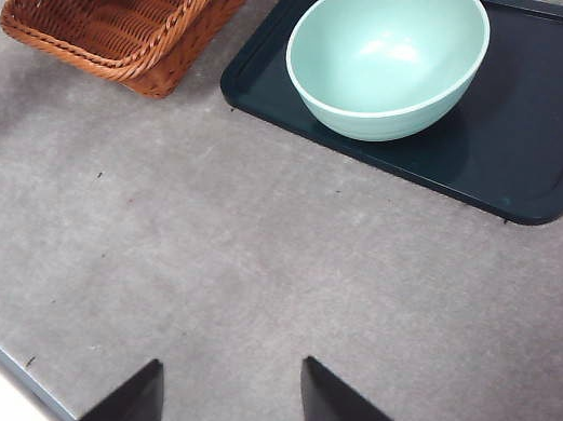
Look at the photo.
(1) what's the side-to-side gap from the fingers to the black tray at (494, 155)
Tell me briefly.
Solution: Estimate: 168 millimeters to the right.
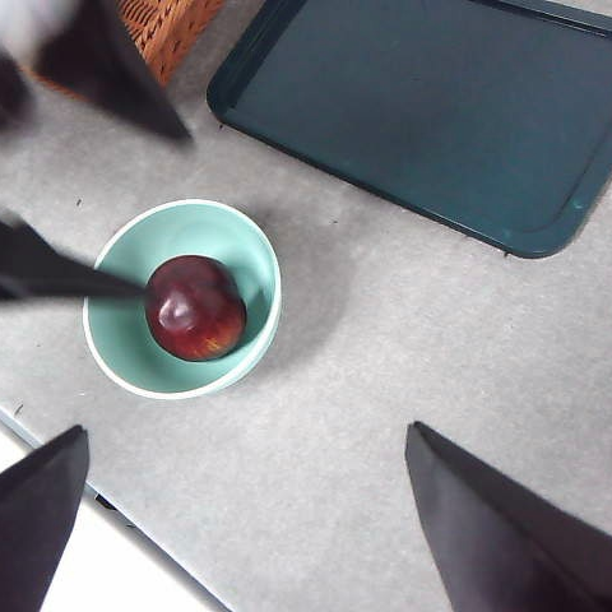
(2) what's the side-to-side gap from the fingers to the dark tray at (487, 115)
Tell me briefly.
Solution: Estimate: 151 millimeters to the right.
